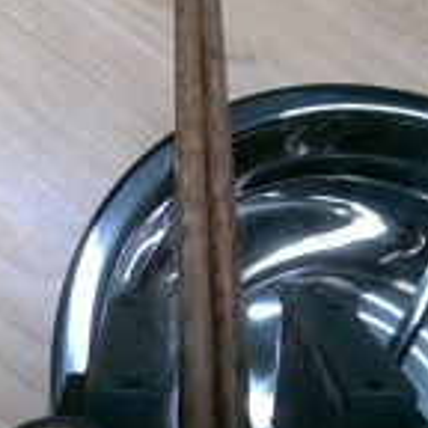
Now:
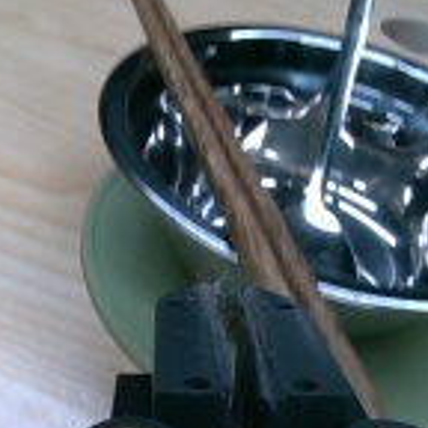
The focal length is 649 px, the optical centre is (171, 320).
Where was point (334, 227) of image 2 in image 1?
hidden
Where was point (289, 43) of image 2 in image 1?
[407, 126]
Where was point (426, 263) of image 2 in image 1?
out of view
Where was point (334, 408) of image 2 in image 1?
on the gripper
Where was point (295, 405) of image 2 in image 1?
on the gripper
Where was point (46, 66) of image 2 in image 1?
[79, 28]
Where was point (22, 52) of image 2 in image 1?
out of view
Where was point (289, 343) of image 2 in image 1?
on the gripper
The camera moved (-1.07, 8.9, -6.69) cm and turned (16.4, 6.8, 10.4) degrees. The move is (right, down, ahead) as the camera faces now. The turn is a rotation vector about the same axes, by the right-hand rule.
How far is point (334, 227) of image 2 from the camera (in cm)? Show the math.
Match in image 1: hidden, so can't triangulate
Estimated depth ≈ 22.1 cm
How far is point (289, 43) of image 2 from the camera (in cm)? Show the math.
Match in image 1: (407, 126)
Lens distortion: small
With the camera's turn undone = (407, 126) rotated by (-16.4, -6.8, -10.4) degrees = (295, 290)
Shift in y = 290 - 43 = 247 px
Pixels from centre = 290 - 320 = -30 px
Depth = (focal length * move down - pixels from centre * move ahead) / shift = (649 * 8.9 - (-30) * (-6.69)) / 247 = (5776.1 - 200.7) / 247 = 5575.4 / 247 = 22.6 cm
